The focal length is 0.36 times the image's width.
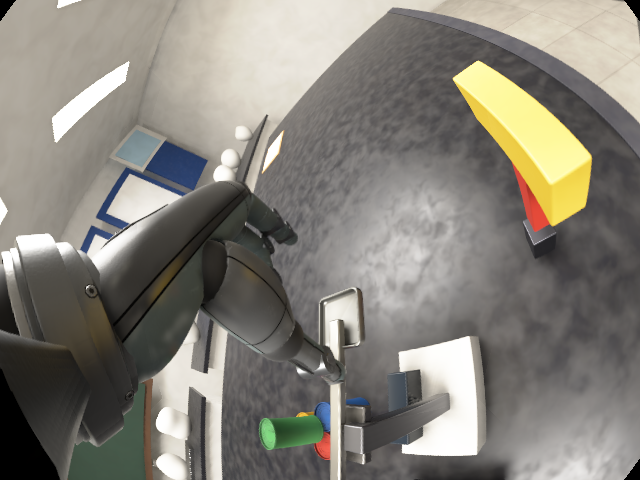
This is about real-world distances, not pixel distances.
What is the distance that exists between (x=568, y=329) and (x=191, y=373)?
3936 mm

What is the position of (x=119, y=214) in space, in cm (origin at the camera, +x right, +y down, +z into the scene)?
(-307.5, -39.1, 263.8)

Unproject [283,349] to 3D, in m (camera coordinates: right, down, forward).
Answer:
(-0.018, 0.053, 0.104)

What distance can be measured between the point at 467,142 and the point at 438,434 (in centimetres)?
49.2

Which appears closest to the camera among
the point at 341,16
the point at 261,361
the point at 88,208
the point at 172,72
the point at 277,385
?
the point at 277,385

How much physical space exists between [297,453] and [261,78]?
4435mm

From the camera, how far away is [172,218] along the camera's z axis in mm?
73

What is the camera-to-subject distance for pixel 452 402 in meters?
0.206

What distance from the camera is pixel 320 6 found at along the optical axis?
219.7 cm

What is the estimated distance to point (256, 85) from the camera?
3.341 metres

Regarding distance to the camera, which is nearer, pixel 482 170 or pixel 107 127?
pixel 482 170

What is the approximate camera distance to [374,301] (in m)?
0.436

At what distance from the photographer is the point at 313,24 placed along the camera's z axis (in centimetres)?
246.0

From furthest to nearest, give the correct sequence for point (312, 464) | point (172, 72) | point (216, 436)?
point (172, 72) → point (216, 436) → point (312, 464)

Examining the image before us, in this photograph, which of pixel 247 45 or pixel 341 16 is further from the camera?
pixel 247 45

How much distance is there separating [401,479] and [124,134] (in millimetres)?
5654

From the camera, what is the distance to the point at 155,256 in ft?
0.191

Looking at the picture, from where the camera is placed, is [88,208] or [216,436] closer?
[216,436]

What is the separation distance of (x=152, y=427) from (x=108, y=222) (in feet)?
10.129

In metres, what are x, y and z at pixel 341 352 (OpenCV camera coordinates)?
(0.017, 0.089, 0.169)

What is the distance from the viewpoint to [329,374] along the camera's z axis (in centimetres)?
13.2

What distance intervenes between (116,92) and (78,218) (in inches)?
82.70

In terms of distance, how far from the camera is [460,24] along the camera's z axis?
437mm
